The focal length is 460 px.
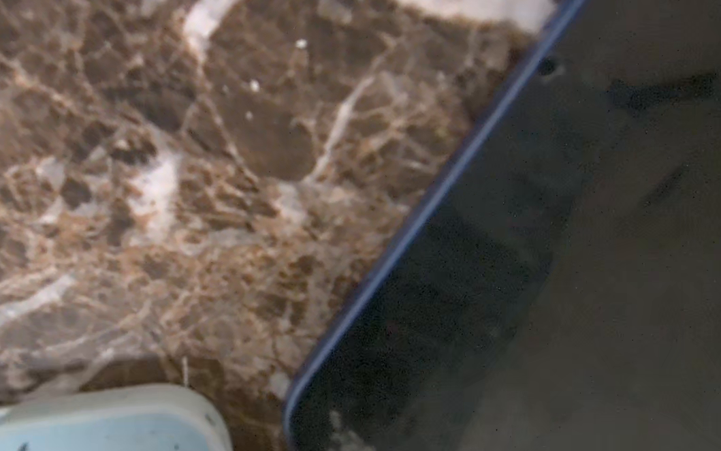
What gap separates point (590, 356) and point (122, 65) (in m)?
0.095

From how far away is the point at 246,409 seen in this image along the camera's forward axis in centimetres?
8.5

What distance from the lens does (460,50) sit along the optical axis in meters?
0.089

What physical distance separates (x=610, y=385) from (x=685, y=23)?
55 mm

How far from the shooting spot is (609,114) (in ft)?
0.285

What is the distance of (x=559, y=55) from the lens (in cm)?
8.4

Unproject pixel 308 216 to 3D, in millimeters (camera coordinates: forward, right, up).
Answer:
(86, -10, 1)

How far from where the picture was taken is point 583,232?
8.8 cm

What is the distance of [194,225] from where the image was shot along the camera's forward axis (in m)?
0.081

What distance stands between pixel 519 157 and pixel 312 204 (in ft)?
0.111

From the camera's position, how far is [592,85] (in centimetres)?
8.6

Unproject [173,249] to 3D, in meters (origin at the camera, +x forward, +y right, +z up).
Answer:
(0.081, -0.035, -0.004)

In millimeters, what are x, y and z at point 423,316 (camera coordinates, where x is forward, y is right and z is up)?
(83, 10, -15)

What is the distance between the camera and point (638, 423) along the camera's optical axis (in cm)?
9.2

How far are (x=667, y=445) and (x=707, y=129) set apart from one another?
0.050 meters

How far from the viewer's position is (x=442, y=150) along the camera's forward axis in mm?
90

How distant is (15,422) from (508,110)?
0.339ft

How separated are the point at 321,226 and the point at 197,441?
0.046 meters
